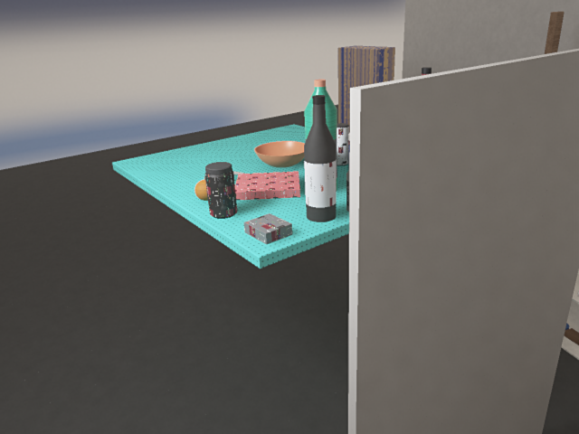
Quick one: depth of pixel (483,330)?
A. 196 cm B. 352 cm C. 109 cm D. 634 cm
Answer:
C. 109 cm
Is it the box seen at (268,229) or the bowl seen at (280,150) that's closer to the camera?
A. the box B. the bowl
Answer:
A. the box
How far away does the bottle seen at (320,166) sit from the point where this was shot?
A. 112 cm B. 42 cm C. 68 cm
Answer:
A. 112 cm
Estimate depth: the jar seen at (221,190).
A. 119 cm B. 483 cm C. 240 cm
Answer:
A. 119 cm
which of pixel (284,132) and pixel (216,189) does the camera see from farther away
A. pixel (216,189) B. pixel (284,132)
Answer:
B. pixel (284,132)
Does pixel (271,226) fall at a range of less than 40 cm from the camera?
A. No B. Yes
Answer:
A. No
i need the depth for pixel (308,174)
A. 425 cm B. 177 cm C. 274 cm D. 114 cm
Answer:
D. 114 cm
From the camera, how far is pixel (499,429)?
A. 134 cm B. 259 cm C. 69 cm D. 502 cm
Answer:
A. 134 cm
